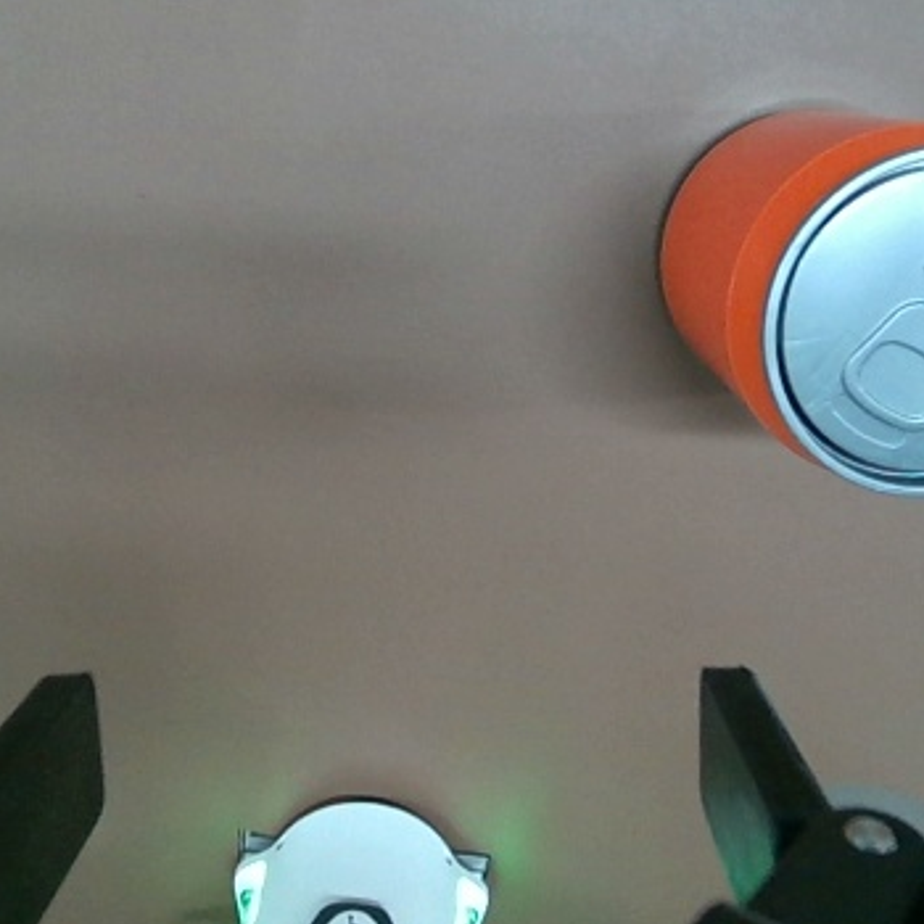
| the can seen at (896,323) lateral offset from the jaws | Right by 21 centimeters. |
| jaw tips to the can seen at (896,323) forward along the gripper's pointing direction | 30 centimeters. |
